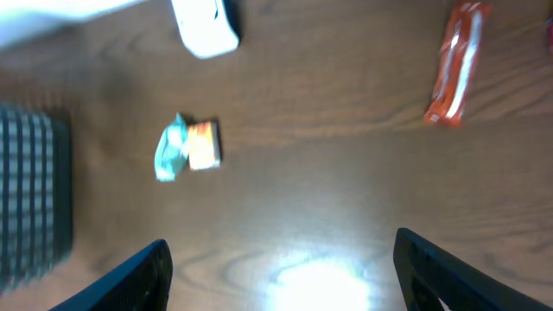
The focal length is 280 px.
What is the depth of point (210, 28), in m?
0.463
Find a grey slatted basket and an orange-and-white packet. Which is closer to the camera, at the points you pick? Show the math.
Grey slatted basket: pixel (35, 145), depth ≈ 56.1 cm
Orange-and-white packet: pixel (455, 55), depth ≈ 38.0 cm
Depths: 38.0 < 56.1
Closer: orange-and-white packet
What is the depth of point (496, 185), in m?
0.376
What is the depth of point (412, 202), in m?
0.408
